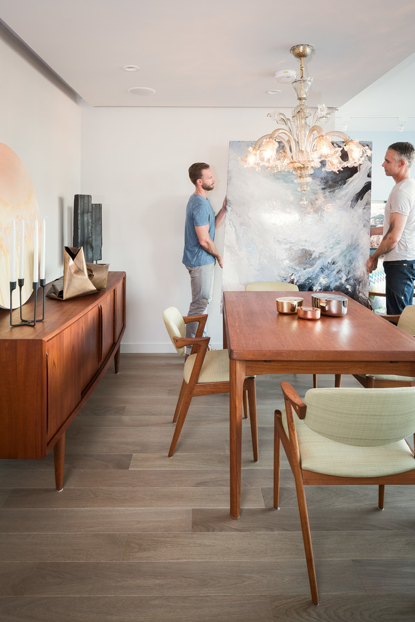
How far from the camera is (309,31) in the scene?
2.90 m

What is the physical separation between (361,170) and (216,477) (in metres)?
3.50

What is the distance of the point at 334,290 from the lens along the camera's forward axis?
482 cm

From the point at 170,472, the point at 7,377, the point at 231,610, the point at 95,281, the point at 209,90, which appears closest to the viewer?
the point at 231,610

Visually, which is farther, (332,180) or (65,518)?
(332,180)

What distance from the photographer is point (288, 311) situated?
2.95 meters

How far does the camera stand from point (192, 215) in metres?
4.62

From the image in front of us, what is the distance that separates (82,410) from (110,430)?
423mm

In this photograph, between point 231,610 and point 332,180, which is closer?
point 231,610

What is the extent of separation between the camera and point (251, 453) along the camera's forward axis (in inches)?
113

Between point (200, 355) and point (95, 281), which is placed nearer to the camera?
point (200, 355)

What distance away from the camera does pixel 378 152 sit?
7.77 meters

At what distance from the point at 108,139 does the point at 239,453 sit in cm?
386

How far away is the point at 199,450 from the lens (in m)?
2.88

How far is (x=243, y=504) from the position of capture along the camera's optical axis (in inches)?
91.7

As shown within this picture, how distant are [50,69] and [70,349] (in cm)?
271

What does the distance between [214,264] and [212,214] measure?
1.64 feet

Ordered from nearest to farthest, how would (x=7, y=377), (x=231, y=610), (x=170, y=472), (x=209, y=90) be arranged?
(x=231, y=610) → (x=7, y=377) → (x=170, y=472) → (x=209, y=90)

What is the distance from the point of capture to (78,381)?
2.69 m

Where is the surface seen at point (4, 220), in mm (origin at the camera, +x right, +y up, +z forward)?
(-1118, 501, 2625)

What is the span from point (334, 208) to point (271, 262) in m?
0.81

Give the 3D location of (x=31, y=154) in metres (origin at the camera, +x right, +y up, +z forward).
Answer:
(-1.32, 1.17, 3.57)

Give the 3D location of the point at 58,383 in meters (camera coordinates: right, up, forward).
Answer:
(-0.72, -0.35, 2.29)
